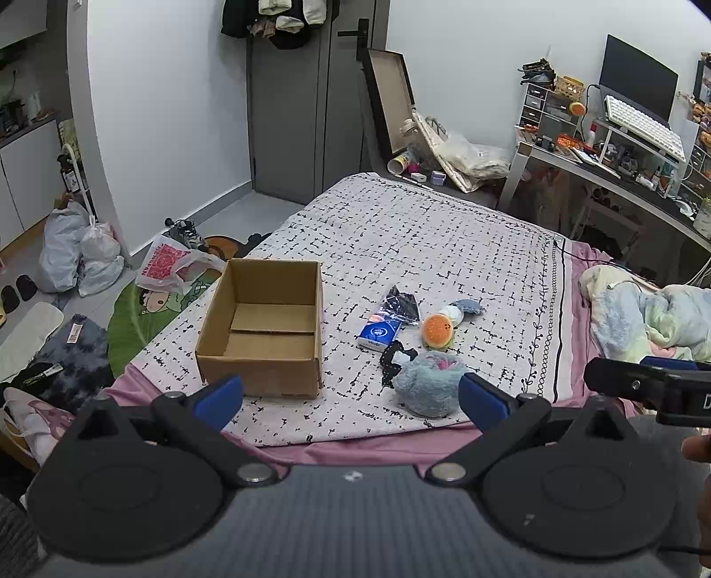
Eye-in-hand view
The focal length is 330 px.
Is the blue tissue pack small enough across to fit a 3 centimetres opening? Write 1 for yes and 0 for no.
0
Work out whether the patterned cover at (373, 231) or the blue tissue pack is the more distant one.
the patterned cover
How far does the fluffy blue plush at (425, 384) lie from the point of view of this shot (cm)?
around 38.6 centimetres
